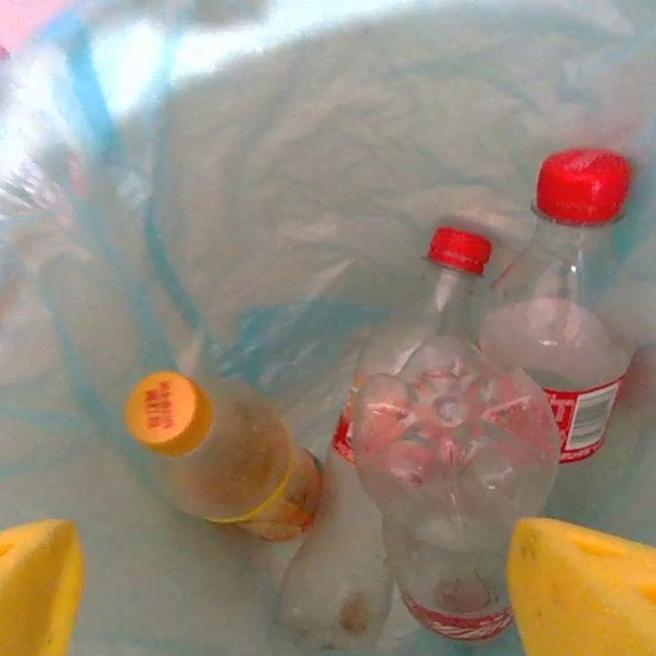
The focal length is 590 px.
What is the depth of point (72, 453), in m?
0.212
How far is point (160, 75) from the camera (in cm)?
19.4
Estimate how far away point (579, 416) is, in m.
0.231
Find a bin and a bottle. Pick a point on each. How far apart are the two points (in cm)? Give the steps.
Bin: pixel (205, 179), depth ≈ 23.4 cm
Bottle: pixel (227, 462), depth ≈ 24.4 cm
Gap in the image plane ≈ 11.6 cm
Depth gap = 24.4 − 23.4 = 1.0 cm
Straight-line distance = √(gap in the image plane² + depth gap²) = √(11.6² + 1.0²) = 11.6 cm
